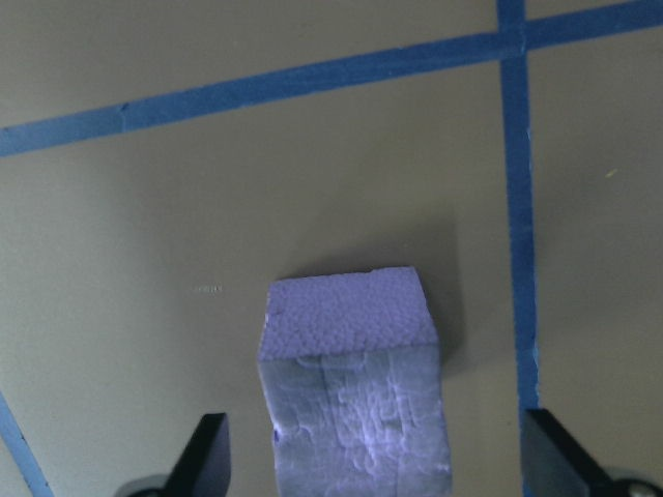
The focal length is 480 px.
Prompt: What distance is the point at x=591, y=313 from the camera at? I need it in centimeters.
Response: 20.7 centimeters.

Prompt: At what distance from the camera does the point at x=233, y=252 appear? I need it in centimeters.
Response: 19.4 centimeters or so.

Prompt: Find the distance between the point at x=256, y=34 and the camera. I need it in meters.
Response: The depth is 0.167 meters.

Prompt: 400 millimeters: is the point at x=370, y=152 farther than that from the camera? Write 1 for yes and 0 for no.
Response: 0

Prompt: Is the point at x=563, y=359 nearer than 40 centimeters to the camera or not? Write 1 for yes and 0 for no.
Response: 1

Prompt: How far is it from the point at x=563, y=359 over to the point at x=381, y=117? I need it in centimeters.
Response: 13.6 centimeters or so.

